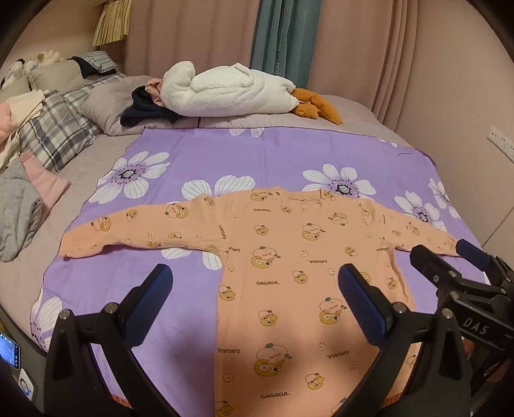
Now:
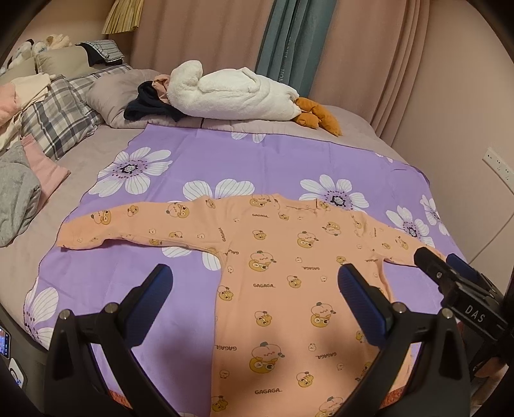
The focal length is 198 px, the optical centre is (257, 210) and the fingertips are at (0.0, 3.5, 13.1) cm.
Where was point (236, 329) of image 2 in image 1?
[239, 330]
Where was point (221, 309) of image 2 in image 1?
[222, 309]
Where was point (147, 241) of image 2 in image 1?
[146, 244]
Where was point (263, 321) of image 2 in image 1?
[268, 321]
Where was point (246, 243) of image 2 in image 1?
[248, 239]
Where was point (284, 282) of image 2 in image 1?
[289, 278]
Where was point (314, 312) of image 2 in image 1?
[323, 309]
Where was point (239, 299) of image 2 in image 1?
[241, 298]
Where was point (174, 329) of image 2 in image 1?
[175, 333]
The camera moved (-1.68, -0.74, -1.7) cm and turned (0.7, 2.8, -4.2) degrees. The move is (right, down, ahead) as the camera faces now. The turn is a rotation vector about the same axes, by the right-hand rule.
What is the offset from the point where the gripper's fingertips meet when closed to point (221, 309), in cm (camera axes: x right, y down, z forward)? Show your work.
Match in image 1: (222, 309)
Lens distortion: noticeable, but triangulation still works here
Corrected for the turn = (222, 309) rotated by (-0.7, -2.8, 4.2) degrees = (204, 310)
Parallax in x = 204 − 221 = -17 px
Pixels from centre = 204 − 257 = -53 px
Depth = (focal length × move right − pixels from centre × move ahead) ÷ parallax = (198 × (-1.68) − (-53) × (-1.7)) ÷ (-17) = (-332.64 − 90.1) ÷ (-17) = -422.74 ÷ (-17) = 24.9 cm
Right of the camera ≈ -5.1 cm
Down from the camera ≈ 13.9 cm
From the fingertips = (right, down, depth) − fingertips = (-5.1, 13.9, 24.9) − (0.0, 3.5, 13.1) = (-5.1, 10.4, 11.8) cm
Between the fingers? no
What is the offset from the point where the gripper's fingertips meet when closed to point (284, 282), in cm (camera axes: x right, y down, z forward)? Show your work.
Match in image 1: (289, 278)
Lens distortion: small
Corrected for the turn = (289, 278) rotated by (-0.7, -2.8, 4.2) degrees = (274, 282)
Parallax in x = 274 − 284 = -10 px
Pixels from centre = 274 − 257 = 17 px
Depth = (focal length × move right − pixels from centre × move ahead) ÷ parallax = (198 × (-1.68) − 17 × (-1.7)) ÷ (-10) = (-332.64 − (-28.9)) ÷ (-10) = -303.74 ÷ (-10) = 30.4 cm
Right of the camera ≈ 4.3 cm
Down from the camera ≈ 11.7 cm
From the fingertips = (right, down, depth) − fingertips = (4.3, 11.7, 30.4) − (0.0, 3.5, 13.1) = (4.3, 8.2, 17.3) cm
Between the fingers? no
